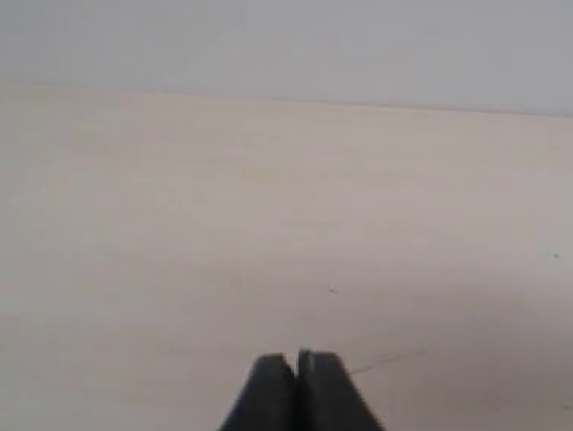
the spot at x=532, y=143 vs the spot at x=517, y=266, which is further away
the spot at x=532, y=143
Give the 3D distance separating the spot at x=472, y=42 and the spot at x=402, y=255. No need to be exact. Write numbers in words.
twenty-five centimetres
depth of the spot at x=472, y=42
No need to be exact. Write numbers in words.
sixty-four centimetres
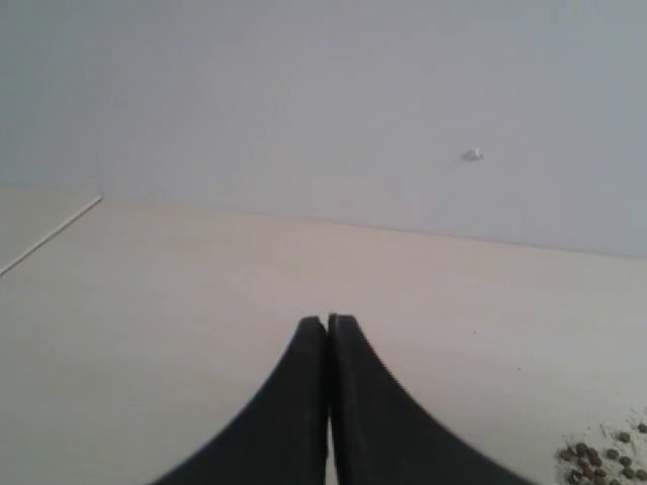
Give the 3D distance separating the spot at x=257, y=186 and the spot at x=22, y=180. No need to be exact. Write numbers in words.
thirty-four centimetres
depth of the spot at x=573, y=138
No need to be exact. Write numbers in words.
sixty-three centimetres
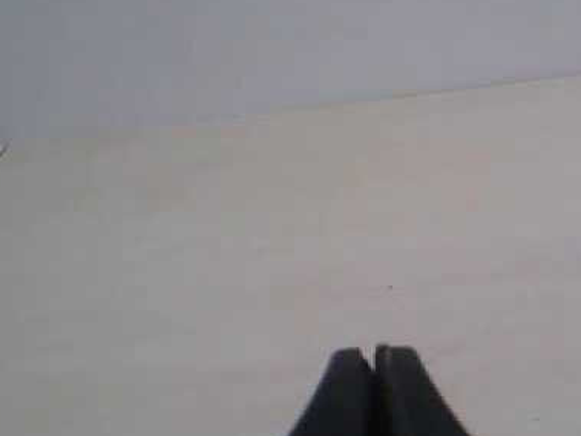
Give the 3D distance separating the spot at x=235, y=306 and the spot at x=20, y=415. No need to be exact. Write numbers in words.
thirteen centimetres
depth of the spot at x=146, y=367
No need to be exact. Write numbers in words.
forty-three centimetres
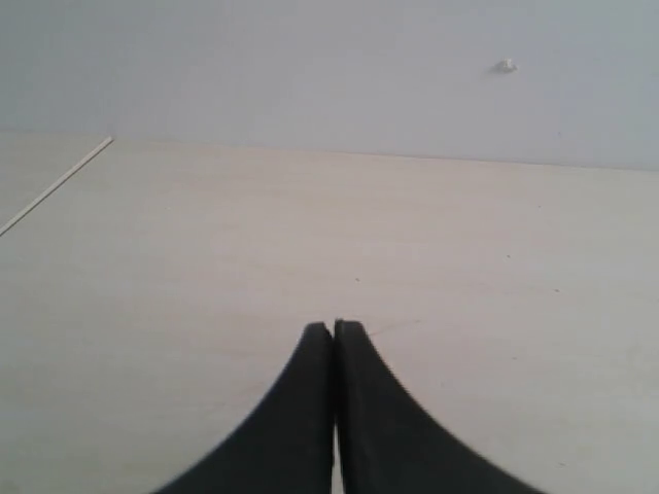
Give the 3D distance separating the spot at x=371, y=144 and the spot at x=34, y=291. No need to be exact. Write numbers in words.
forty-three centimetres
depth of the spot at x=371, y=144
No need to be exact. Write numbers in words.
sixty-eight centimetres
